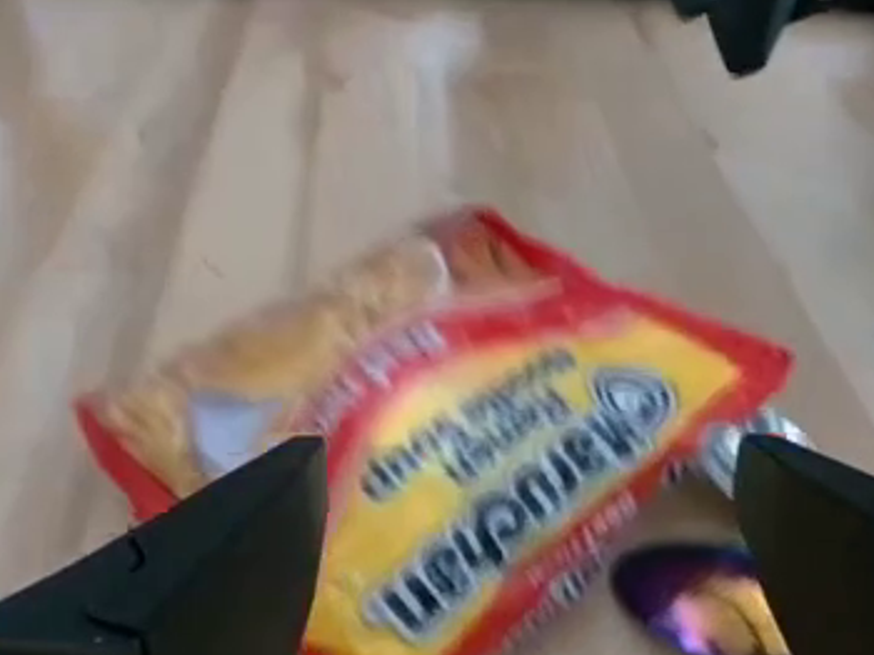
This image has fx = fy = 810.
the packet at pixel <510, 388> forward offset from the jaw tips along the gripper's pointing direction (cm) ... 8.7
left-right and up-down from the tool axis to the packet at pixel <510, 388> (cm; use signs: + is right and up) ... 0.4, -3.0
